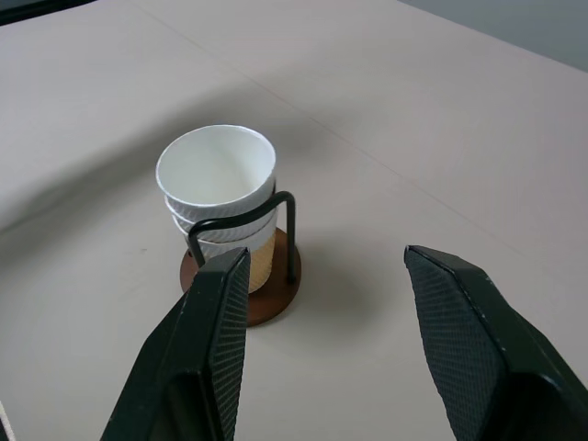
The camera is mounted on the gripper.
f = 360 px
Please verify whether the lens is less than 50 centimeters from the surface at (67,230). Reply YES or NO.
YES
Is the surface at (293,257) in front of the surface at (265,158), as seen from the camera? Reply YES or NO.
NO
nearer the camera? the surface at (138,242) or the surface at (220,231)
the surface at (220,231)
Which is the more distant of the surface at (212,102) and the surface at (109,189)?
the surface at (212,102)
How much is the distance from the surface at (265,158) to the surface at (138,242)?
about 18.0 centimeters
